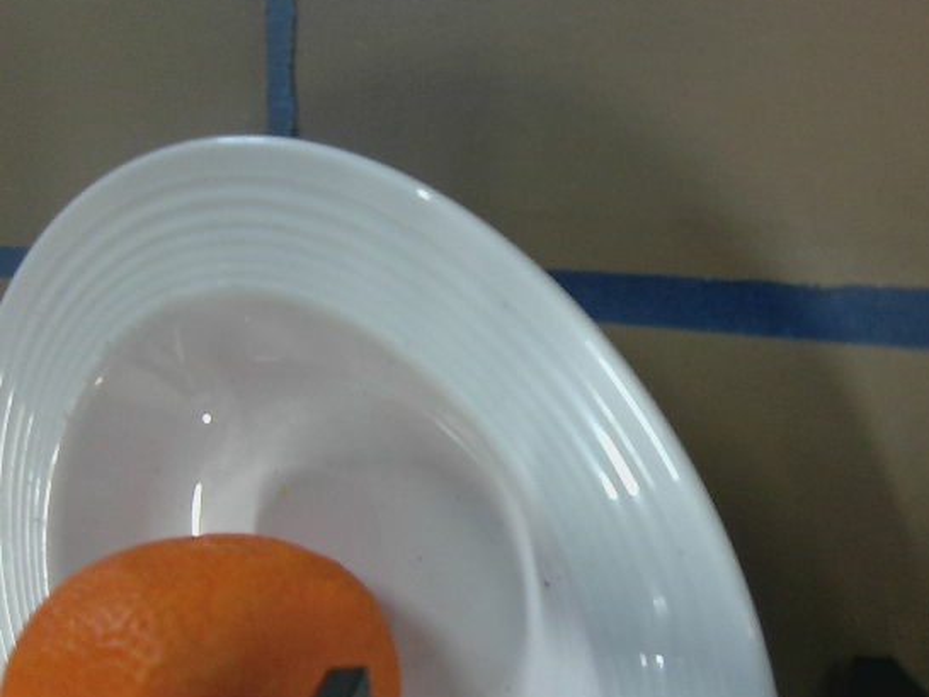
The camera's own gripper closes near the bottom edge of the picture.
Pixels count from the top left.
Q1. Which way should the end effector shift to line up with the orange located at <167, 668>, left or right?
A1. Left

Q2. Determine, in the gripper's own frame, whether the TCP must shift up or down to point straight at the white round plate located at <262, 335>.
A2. Up

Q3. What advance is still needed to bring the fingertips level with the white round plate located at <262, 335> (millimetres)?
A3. 17 mm

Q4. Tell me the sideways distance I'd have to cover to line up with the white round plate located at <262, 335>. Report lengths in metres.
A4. Left 0.074 m

